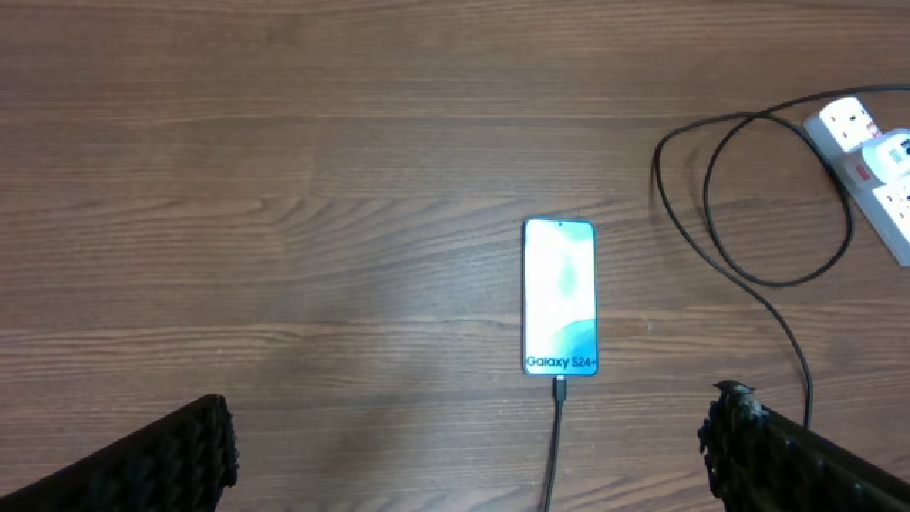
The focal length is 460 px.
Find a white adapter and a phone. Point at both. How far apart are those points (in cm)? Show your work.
White adapter: pixel (868, 154), depth: about 48.9 cm
Phone: pixel (560, 241), depth: about 47.4 cm
Gap across the image: about 34.6 cm
Depth gap = 48.9 - 47.4 = 1.5 cm
Distance = sqrt(gap across the image^2 + depth gap^2) = sqrt(34.6^2 + 1.5^2) = 34.6 cm
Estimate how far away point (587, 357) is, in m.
0.457
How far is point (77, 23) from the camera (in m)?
0.460
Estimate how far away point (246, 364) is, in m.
0.424
